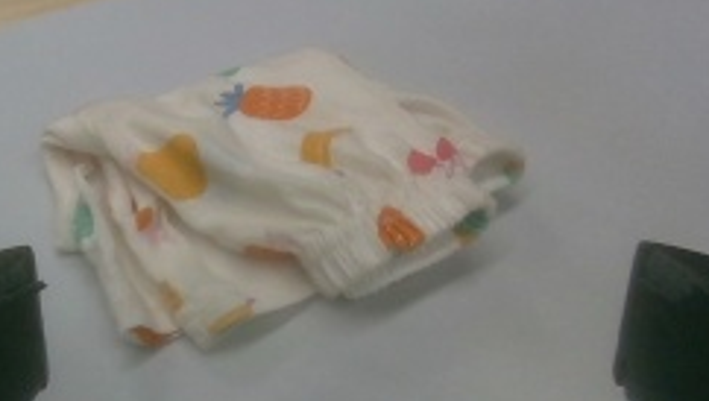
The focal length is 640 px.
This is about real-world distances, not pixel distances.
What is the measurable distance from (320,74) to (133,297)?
0.145 m

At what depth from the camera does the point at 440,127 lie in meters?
0.277

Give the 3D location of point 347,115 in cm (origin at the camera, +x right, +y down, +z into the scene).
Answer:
(-0.4, -3.7, 28.3)

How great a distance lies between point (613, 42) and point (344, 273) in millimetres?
273

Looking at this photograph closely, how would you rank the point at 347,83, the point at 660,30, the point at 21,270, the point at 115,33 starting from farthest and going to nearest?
1. the point at 660,30
2. the point at 115,33
3. the point at 347,83
4. the point at 21,270

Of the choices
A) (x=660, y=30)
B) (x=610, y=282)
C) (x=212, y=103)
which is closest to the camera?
(x=610, y=282)

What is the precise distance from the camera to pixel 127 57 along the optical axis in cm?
33.0

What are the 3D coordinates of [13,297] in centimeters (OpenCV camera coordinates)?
(-4.3, 1.2, 7.5)

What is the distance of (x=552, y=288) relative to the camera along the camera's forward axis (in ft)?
0.791

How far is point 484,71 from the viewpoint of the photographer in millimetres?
359

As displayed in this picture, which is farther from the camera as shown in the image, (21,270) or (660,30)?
(660,30)

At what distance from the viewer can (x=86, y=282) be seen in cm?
21.5

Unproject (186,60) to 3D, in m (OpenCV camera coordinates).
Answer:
(-0.090, -0.075, 0.335)

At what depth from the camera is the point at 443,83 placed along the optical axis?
1.130 ft

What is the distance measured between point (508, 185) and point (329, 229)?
103mm

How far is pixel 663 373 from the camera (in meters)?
0.087

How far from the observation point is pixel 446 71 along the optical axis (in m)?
0.353

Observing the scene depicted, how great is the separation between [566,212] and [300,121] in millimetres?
117

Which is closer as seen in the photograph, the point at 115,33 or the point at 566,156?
the point at 566,156

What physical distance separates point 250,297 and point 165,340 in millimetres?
31

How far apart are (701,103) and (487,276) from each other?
0.617 ft

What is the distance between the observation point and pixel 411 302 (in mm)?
227

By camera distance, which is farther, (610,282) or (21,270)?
(610,282)
